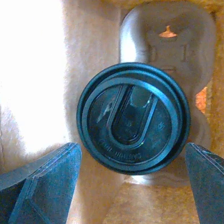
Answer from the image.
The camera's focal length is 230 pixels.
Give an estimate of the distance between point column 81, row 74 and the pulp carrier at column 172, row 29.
9.2 cm
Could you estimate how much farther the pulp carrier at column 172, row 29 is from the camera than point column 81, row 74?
3.1 cm
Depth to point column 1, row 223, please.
6.9 cm
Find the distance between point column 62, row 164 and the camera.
12.1 cm
